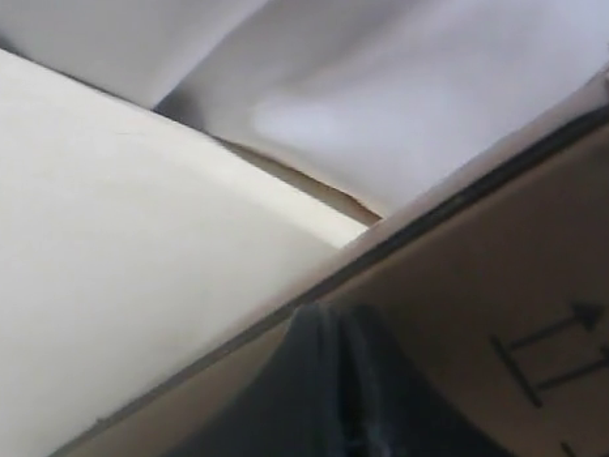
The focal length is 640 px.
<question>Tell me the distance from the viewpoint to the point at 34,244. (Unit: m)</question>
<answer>0.253 m.</answer>
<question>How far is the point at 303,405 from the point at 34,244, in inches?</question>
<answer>7.9 in.</answer>
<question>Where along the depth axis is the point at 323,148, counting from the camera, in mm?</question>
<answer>352 mm.</answer>
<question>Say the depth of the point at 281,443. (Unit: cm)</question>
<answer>7.1 cm.</answer>
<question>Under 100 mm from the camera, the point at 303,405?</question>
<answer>Yep.</answer>
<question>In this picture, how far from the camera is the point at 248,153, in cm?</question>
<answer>35.4 cm.</answer>
